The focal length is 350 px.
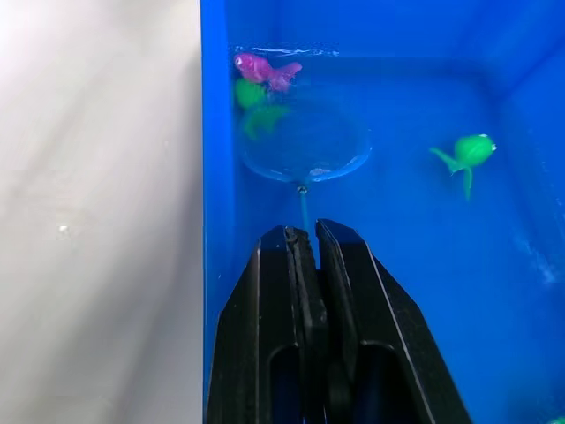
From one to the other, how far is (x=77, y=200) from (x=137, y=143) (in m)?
0.046

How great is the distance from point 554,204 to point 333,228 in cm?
18.4

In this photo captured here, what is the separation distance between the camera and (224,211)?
0.099m

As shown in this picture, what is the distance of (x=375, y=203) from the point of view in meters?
0.178

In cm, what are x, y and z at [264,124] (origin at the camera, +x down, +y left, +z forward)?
(-4.7, 1.0, 19.1)

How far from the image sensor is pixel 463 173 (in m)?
0.195

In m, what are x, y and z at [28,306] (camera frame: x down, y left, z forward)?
(0.045, 0.118, 0.160)

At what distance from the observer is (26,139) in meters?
0.193

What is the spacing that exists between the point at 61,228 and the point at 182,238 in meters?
0.061

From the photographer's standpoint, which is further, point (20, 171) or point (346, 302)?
point (20, 171)

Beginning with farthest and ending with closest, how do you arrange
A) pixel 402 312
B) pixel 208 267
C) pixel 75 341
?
pixel 75 341 > pixel 208 267 > pixel 402 312

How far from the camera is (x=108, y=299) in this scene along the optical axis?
16.7 centimetres

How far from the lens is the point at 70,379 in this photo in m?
0.151

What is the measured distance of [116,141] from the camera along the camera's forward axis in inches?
7.96

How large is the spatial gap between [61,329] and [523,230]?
0.242 meters

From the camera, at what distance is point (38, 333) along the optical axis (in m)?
0.156

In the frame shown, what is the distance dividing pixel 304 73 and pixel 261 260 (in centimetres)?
16.4

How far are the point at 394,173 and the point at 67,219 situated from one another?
17.3 centimetres

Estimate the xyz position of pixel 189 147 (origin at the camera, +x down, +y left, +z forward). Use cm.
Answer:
(-3.7, 5.5, 20.7)

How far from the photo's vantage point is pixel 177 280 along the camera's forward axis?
17.6cm

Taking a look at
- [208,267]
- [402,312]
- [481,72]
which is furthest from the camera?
[481,72]

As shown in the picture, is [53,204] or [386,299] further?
[53,204]

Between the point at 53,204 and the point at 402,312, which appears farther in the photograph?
the point at 53,204
